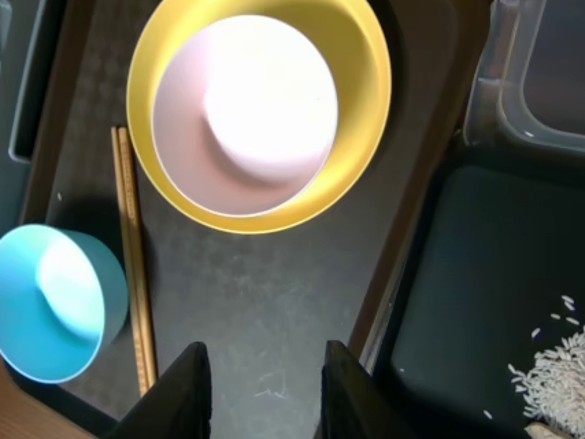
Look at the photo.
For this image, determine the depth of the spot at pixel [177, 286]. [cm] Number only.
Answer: 33.8
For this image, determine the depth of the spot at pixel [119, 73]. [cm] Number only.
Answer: 33.8
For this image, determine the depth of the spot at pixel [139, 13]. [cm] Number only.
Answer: 33.0
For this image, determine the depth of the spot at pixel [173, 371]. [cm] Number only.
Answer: 8.0
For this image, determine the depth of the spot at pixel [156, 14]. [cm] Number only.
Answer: 30.4
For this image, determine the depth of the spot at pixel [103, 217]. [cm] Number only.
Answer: 35.1
